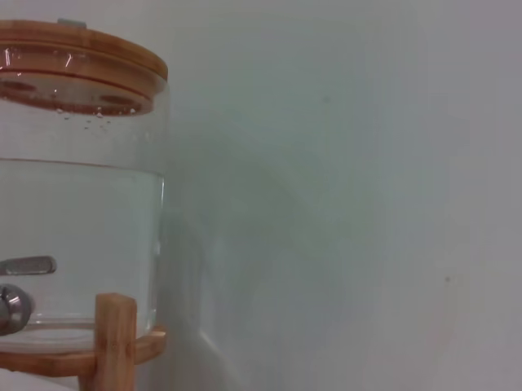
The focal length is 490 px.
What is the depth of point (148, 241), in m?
0.376
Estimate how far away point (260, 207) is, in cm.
46.6
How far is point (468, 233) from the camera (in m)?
0.381
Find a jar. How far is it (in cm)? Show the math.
Pixel: (84, 93)
Edges: (84, 26), (84, 348)
Size in pixels = 348 - 26 = 322 px
True size ≈ 21.9 cm
Distance = focal length × true size / size in pixels = 490 × 21.9 / 322 = 33.3 cm
